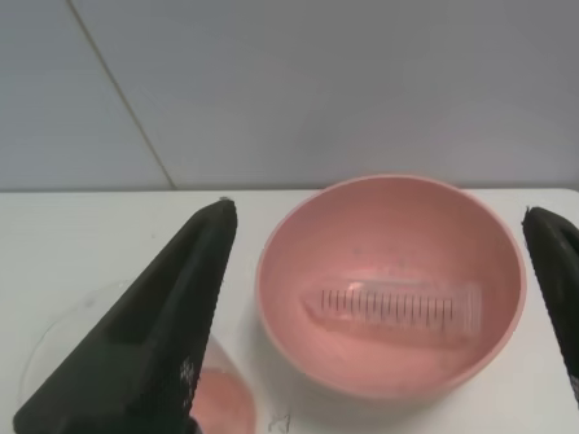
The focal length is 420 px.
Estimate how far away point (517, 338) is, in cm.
28.1
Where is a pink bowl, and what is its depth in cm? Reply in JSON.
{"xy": [389, 207], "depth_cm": 29.8}
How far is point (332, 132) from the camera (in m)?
0.346
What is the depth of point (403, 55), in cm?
29.1
